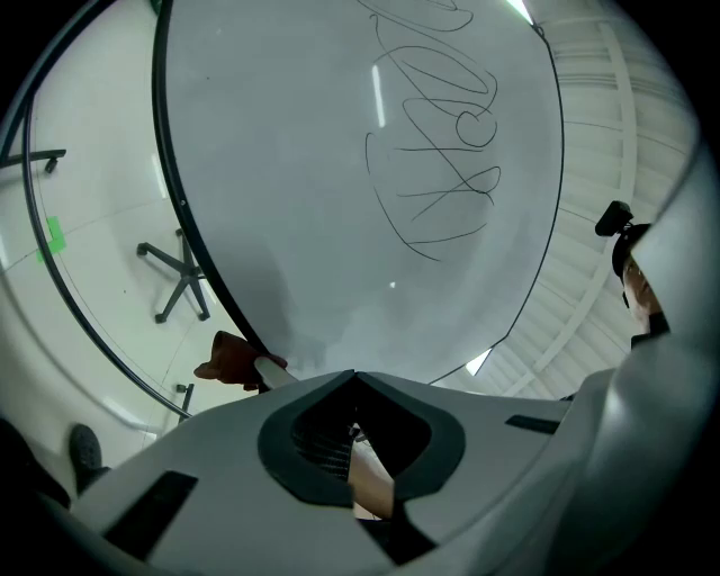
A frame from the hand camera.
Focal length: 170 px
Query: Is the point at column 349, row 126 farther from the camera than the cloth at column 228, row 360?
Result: No.
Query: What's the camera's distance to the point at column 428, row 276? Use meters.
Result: It's about 0.300 m away.
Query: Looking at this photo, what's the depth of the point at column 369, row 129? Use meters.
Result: Looks like 0.156 m.
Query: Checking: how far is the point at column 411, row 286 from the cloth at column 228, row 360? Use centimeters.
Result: About 31.2 cm, straight-line.
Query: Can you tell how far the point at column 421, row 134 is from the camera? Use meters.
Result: Maybe 0.171 m.
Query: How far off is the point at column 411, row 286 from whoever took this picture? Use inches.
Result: Maybe 11.8 in.
